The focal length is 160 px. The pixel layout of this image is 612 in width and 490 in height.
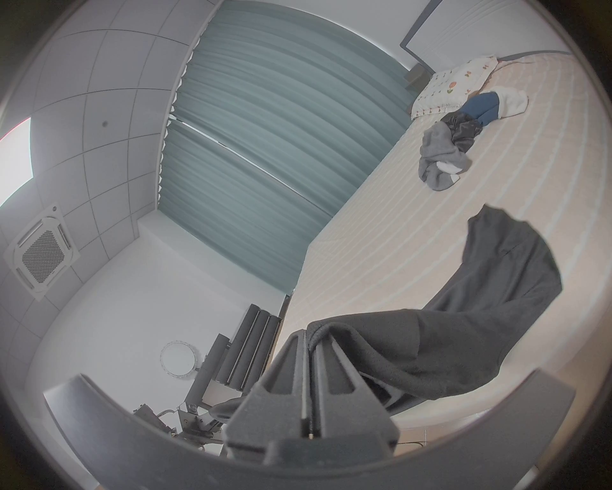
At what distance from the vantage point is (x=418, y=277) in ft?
1.19

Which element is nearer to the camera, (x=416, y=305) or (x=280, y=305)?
(x=416, y=305)

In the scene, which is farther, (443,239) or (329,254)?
(329,254)

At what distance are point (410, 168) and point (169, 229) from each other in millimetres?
3224

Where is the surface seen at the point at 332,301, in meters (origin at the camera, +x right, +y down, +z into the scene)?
(0.113, 0.239, 0.676)

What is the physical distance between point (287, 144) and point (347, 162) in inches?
24.58

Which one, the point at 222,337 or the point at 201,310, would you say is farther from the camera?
the point at 201,310

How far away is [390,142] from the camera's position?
4.285 feet

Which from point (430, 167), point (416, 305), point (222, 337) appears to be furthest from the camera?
point (222, 337)

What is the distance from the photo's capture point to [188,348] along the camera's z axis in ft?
5.67

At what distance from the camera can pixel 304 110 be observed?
50.84 inches

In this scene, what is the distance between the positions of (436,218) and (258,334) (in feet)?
8.00

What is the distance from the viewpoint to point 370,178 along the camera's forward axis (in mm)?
1165

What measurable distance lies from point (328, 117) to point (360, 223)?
3.764 feet

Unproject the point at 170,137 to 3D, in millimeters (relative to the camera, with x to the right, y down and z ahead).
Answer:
(-1832, -1451, 1584)

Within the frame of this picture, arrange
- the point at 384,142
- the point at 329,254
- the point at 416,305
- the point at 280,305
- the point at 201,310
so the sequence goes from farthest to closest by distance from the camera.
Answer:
the point at 280,305 > the point at 201,310 > the point at 384,142 > the point at 329,254 > the point at 416,305

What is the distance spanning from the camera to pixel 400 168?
0.77m

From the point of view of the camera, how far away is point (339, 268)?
79.7 centimetres

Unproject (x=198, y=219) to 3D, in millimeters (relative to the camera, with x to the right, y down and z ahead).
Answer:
(-1660, -394, 2270)

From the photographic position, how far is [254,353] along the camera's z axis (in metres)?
1.91

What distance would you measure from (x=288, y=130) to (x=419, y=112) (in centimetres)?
116.7

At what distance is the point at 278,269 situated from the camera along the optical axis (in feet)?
8.26

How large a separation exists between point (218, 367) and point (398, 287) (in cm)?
224.1
